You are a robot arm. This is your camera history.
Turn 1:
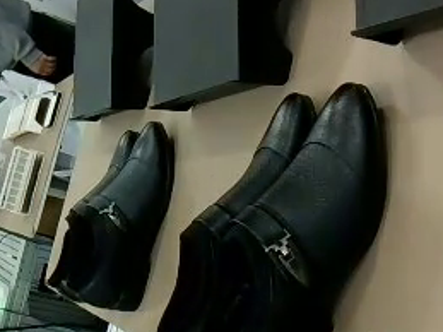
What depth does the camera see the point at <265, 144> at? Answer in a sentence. The point at <265, 144> sits 59.5 cm from the camera.
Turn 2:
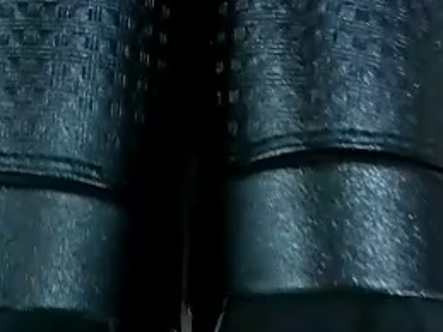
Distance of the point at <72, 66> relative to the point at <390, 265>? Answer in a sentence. The point at <390, 265> and the point at <72, 66> are 6.8 cm apart.
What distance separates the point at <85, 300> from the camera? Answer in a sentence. The distance from the camera to the point at <85, 300> is 10.7 cm.
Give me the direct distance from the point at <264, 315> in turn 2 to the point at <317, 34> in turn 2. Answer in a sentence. The distance separating the point at <264, 315> in turn 2 and the point at <317, 34> in turn 2 is roughly 5.1 cm.
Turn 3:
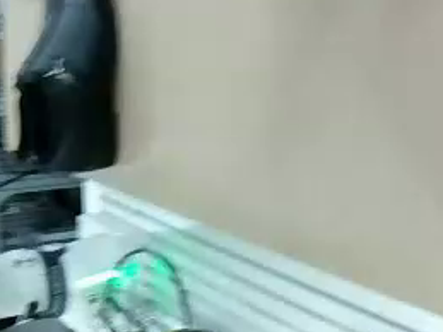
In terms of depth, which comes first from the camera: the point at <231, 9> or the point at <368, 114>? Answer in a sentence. Between the point at <231, 9> and the point at <368, 114>, the one that comes first in depth is the point at <368, 114>.
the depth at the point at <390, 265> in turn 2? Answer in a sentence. The picture puts the point at <390, 265> in turn 2 at a depth of 10.4 cm.
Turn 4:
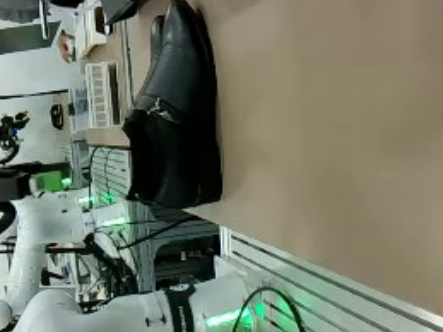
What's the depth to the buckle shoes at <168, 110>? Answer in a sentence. The depth of the buckle shoes at <168, 110> is 75.6 cm.
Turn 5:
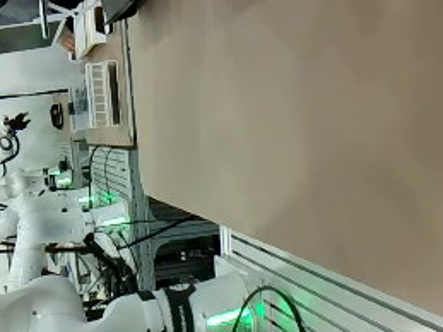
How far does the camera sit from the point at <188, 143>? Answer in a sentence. The estimated depth of the point at <188, 143> from the camera is 89.5 cm.
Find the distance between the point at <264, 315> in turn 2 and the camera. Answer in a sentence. Measured from the camera, the point at <264, 315> in turn 2 is 10.6 cm away.
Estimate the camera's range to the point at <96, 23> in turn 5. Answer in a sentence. The range from the camera to the point at <96, 23> in turn 5 is 237.0 cm.
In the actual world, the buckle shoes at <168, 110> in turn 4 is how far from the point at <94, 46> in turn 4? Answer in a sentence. The distance from the buckle shoes at <168, 110> in turn 4 to the point at <94, 46> in turn 4 is 186.7 cm.
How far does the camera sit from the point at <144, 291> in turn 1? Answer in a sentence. The range from the camera to the point at <144, 291> in turn 1 is 81.3 cm.
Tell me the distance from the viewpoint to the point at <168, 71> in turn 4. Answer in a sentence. The point at <168, 71> in turn 4 is at a depth of 77.6 cm.
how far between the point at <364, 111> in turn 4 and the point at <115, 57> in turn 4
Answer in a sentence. The distance separating the point at <364, 111> in turn 4 and the point at <115, 57> in turn 4 is roughly 182.7 cm.
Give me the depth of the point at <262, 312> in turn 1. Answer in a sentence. From where the picture was taken, the point at <262, 312> in turn 1 is about 46.5 cm away.
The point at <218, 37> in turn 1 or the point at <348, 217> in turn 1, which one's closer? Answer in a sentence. Out of the point at <348, 217> in turn 1 and the point at <218, 37> in turn 1, closest to the camera is the point at <348, 217> in turn 1.
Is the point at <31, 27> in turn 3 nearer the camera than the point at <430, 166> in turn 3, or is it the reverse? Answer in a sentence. Of the point at <31, 27> in turn 3 and the point at <430, 166> in turn 3, the camera is closer to the point at <430, 166> in turn 3.
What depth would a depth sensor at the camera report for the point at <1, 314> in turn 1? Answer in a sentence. The range from the camera to the point at <1, 314> in turn 1 is 201.5 cm.
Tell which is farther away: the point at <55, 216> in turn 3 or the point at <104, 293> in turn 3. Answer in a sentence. Between the point at <55, 216> in turn 3 and the point at <104, 293> in turn 3, the greater distance from the camera belongs to the point at <55, 216> in turn 3.
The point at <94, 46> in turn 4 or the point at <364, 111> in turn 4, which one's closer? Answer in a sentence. Between the point at <364, 111> in turn 4 and the point at <94, 46> in turn 4, the one more in the foreground is the point at <364, 111> in turn 4.
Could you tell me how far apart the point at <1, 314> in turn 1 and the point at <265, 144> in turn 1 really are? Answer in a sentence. Between the point at <1, 314> in turn 1 and the point at <265, 144> in turn 1, the distance is 171.8 cm.
